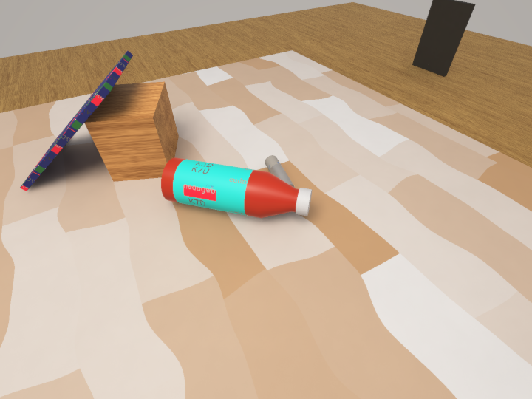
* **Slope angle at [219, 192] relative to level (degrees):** 58°
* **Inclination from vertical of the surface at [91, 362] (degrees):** 90°
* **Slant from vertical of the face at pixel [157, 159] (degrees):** 0°
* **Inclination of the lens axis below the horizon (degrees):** 44°
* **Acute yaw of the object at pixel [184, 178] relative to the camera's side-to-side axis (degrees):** 15°
